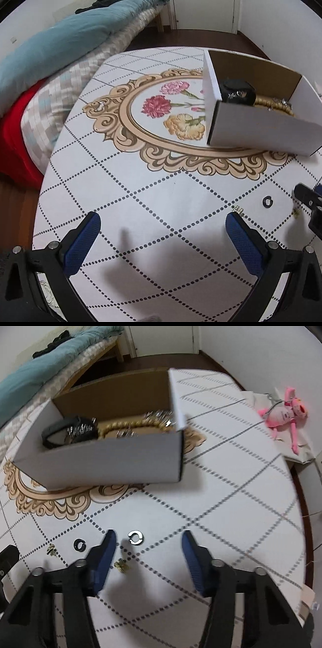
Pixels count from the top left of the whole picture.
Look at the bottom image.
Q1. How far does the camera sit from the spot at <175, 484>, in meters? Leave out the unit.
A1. 0.154

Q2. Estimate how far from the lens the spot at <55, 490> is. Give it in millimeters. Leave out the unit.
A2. 163

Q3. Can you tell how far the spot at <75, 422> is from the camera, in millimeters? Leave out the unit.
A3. 148

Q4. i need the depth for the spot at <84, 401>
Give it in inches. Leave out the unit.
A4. 6.8

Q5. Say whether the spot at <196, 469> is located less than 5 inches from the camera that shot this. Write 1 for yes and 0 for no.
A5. 0

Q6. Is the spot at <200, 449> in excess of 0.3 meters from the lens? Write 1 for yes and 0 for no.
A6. 0

